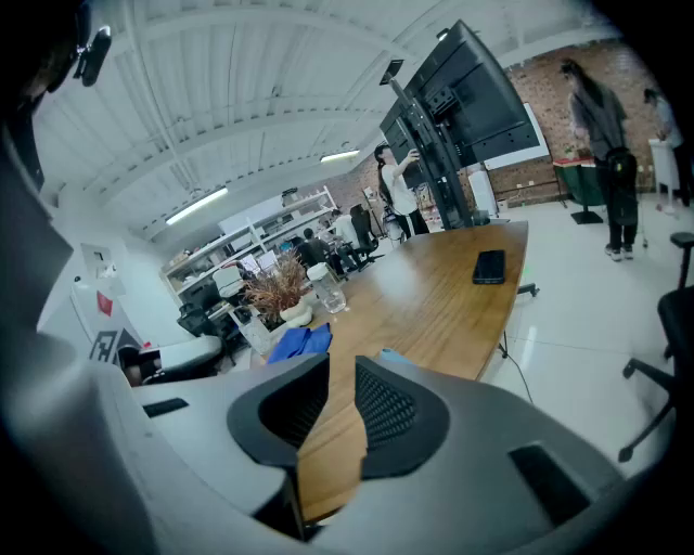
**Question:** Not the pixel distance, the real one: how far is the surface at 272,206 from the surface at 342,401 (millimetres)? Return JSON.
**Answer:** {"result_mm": 3861}

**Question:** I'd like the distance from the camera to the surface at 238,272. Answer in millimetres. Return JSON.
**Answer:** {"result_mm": 1423}

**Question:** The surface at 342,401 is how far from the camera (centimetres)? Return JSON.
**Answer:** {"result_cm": 22.2}

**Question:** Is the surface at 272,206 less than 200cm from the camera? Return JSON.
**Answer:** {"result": false}

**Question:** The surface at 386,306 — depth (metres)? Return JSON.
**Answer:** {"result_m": 0.410}

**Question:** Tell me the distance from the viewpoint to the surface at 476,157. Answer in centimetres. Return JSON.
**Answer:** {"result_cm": 59.8}

